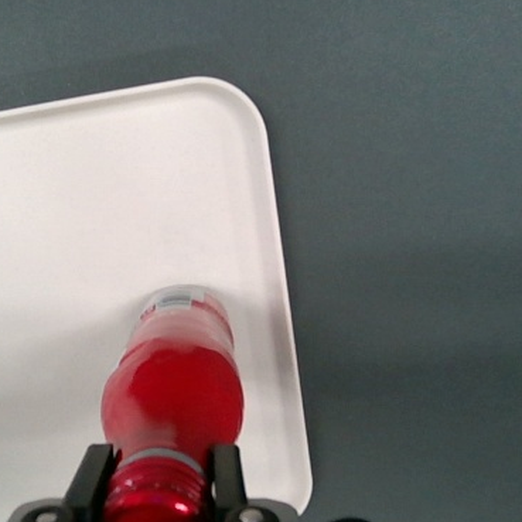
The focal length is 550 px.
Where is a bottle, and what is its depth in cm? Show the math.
Pixel: (173, 396)
Edge pixels: (107, 439), (233, 441)
Span in the image = √((233 − 107)² + (441 − 439)²) = 126 px
Real span ≈ 4.0 cm
Distance = focal length × real span / span in the image = 550 × 4.0 / 126 = 17.5 cm
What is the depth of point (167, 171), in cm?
29.8
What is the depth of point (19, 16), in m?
0.283
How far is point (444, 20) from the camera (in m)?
0.283
